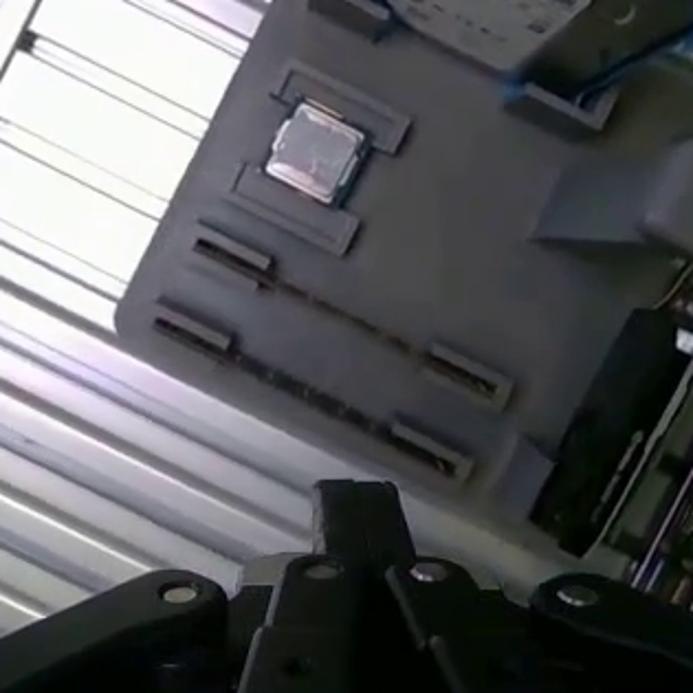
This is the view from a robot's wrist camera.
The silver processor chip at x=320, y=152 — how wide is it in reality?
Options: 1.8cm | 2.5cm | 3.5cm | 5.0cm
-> 3.5cm
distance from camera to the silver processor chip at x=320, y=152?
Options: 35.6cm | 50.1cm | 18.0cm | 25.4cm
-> 35.6cm
